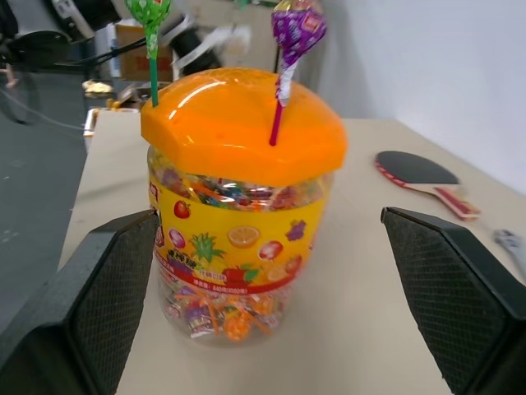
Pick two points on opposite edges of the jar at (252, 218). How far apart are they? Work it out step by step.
True size ≈ 20.5 cm
Edges: (236, 69), (265, 336)
Size in the image = sqrt((265 - 236)^2 + (336 - 69)^2) = 269 px
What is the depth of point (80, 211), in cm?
36.8
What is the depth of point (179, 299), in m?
0.241
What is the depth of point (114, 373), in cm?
6.7
